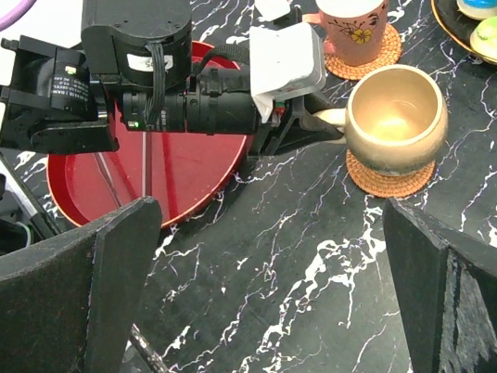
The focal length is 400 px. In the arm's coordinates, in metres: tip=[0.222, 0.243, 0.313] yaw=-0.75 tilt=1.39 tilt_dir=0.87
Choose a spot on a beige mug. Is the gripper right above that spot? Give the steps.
Beige mug: pixel (391, 121)
Spot straight below the gripper: (355, 317)
Error right in the image: about 0.062 m
Error up in the image: about 0.186 m
Image right, in the arm's axes = (cos(yaw), sin(yaw)) = (cos(-0.75), sin(-0.75)) = (0.732, -0.682)
Image up, in the arm's axes = (-sin(yaw), cos(yaw)) = (0.682, 0.732)
Move = error right * image right + error up * image up = 0.062 * (0.732, -0.682) + 0.186 * (0.682, 0.732) = (0.172, 0.094) m
New position = tip + move = (0.222, 0.243) + (0.172, 0.094) = (0.394, 0.337) m
Length of the move = sqrt(0.172^2 + 0.094^2) = 0.196 m
Lined up (within 0.02 m)? 0.196 >= 0.02, so no
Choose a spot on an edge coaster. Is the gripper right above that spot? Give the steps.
Edge coaster: pixel (380, 186)
Spot straight below the gripper: (355, 317)
Error right in the image: about 0.042 m
Error up in the image: about 0.136 m
Image right, in the arm's axes = (cos(yaw), sin(yaw)) = (cos(-0.75), sin(-0.75)) = (0.732, -0.682)
Image up, in the arm's axes = (-sin(yaw), cos(yaw)) = (0.682, 0.732)
Move = error right * image right + error up * image up = 0.042 * (0.732, -0.682) + 0.136 * (0.682, 0.732) = (0.123, 0.071) m
New position = tip + move = (0.222, 0.243) + (0.123, 0.071) = (0.345, 0.314) m
Length of the move = sqrt(0.123^2 + 0.071^2) = 0.142 m
Lined up (within 0.02 m)? 0.142 >= 0.02, so no
